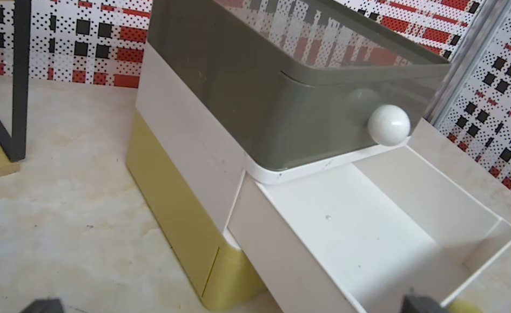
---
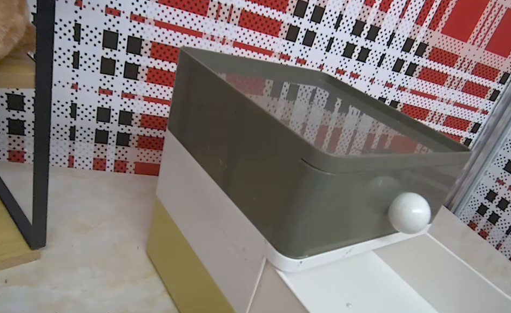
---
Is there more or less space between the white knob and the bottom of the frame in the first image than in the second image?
more
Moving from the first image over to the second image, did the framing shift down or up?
up
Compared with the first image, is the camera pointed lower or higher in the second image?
higher
